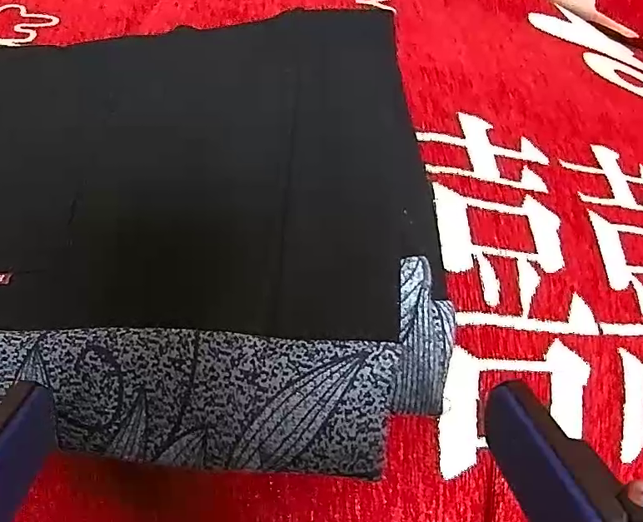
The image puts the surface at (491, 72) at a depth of 35.6 centimeters.
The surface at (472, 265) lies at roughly 25.2 centimeters from the camera.
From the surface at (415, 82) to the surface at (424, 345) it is 22.5 centimeters.
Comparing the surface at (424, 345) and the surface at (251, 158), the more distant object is the surface at (251, 158).
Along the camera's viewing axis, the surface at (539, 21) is 43.2 centimeters out.
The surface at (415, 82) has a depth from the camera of 32.8 centimeters.
